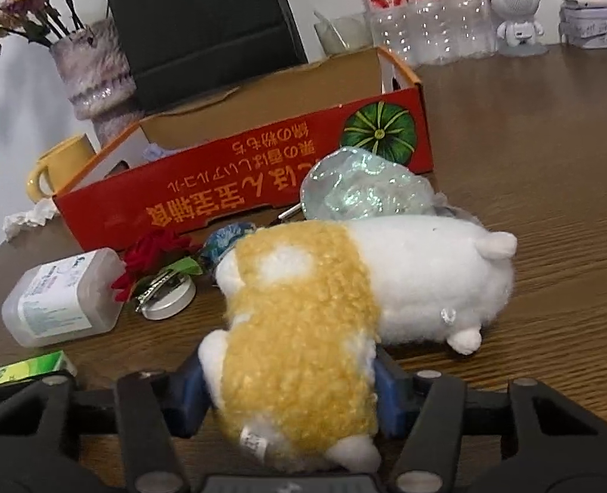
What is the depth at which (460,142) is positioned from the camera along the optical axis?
37.2 cm

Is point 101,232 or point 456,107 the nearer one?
point 101,232

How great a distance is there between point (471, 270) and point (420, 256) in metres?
0.02

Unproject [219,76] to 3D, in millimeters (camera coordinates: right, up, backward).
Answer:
(-124, 252, -614)

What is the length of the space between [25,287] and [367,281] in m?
0.26

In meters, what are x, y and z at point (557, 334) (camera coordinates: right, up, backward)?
(0.117, -0.040, -0.177)

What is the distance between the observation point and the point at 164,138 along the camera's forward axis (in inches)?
21.99

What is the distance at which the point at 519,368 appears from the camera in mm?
171

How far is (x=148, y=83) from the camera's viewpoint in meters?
0.62

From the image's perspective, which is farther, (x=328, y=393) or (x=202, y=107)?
(x=202, y=107)

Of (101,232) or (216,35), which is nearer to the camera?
(101,232)

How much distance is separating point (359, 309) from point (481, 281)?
0.172 feet

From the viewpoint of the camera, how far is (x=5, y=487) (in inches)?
1.79

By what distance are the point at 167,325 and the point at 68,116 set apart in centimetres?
73.1

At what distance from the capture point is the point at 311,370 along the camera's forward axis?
11.2cm

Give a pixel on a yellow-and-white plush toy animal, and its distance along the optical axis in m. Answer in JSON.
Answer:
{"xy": [337, 300], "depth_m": 0.132}

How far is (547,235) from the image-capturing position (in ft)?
0.77

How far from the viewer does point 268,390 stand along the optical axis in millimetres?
108
